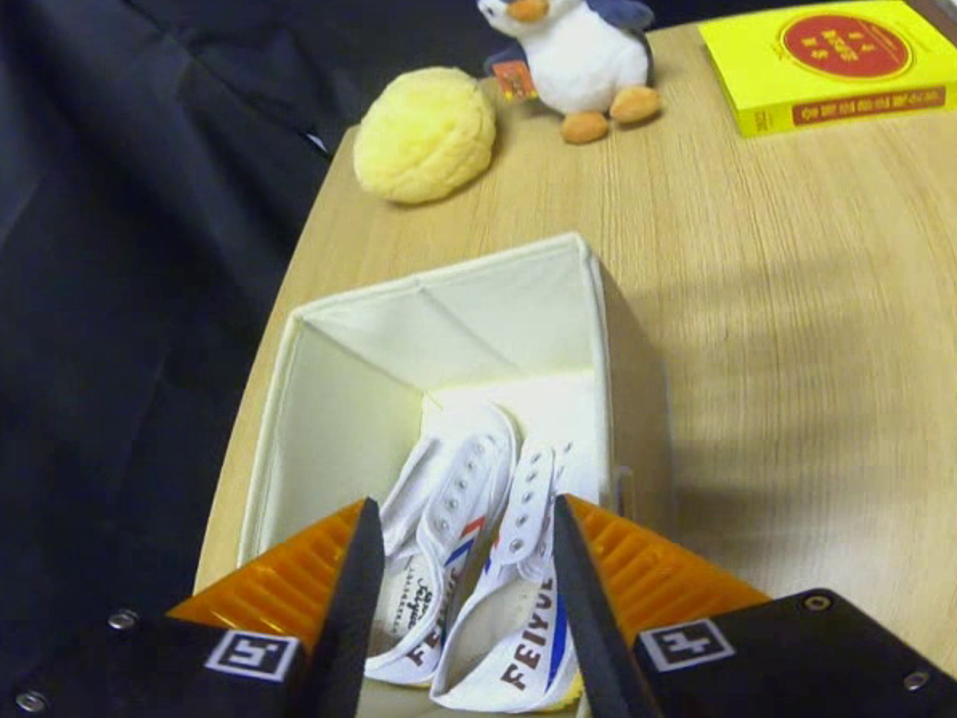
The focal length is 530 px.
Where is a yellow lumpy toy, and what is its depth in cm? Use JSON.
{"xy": [429, 126], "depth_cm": 49.1}
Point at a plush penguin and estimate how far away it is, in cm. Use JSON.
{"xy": [586, 53], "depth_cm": 43.6}
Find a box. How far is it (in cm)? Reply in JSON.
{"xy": [508, 326], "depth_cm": 31.7}
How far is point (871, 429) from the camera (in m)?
0.241
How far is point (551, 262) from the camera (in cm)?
25.4
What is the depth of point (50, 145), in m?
0.662
